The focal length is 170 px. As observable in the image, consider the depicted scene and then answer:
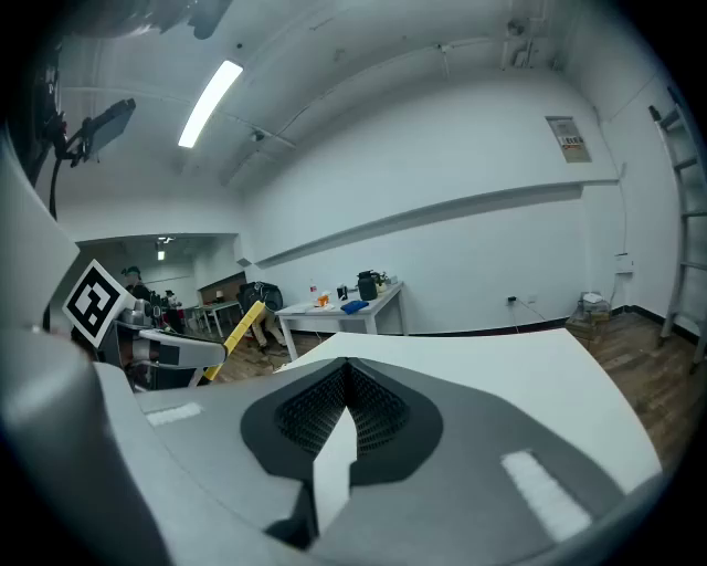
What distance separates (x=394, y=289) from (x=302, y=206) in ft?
5.766

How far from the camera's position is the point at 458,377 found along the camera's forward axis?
281mm

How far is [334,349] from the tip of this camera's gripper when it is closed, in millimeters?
484

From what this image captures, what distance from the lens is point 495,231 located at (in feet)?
4.156

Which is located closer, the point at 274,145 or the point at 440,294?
the point at 440,294

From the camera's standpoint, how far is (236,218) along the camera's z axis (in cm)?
290.1

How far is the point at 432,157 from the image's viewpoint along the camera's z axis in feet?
4.387

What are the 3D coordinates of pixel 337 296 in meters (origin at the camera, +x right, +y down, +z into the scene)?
(-0.163, 0.162, 1.635)

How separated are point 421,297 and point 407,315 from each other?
10.53 inches

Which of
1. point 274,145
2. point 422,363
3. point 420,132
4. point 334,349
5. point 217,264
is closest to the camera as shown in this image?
point 422,363

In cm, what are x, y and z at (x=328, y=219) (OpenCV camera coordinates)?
(-32.3, -78.0, 204.8)

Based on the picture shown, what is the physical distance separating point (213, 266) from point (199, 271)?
1.548 m

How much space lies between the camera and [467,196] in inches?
49.87

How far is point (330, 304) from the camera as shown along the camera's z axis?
1349 millimetres

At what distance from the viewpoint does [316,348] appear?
590mm

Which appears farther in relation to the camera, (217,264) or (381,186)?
(217,264)

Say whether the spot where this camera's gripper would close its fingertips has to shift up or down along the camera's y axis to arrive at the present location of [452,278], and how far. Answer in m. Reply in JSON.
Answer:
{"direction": "up", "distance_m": 0.078}

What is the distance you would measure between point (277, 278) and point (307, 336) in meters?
1.142

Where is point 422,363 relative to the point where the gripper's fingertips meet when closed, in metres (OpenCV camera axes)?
(0.174, 0.148, 0.258)

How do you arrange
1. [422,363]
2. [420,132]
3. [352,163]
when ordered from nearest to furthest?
[422,363]
[420,132]
[352,163]

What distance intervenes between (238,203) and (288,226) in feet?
5.590

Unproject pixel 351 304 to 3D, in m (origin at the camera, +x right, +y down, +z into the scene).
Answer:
(-0.014, 0.160, 1.094)

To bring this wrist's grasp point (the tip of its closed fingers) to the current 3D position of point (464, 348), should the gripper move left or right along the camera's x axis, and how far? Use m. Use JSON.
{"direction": "right", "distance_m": 0.289}

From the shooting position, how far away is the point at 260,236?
9.229 ft

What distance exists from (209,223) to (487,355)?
12.752 feet

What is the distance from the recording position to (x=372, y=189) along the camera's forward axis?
170.5 cm

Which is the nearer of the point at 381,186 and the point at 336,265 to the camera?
the point at 381,186
